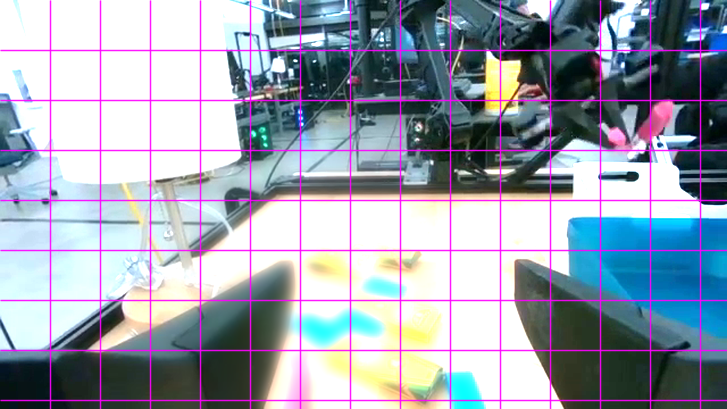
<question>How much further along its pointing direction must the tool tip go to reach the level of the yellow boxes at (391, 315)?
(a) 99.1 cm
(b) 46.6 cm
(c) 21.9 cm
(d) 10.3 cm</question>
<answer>c</answer>
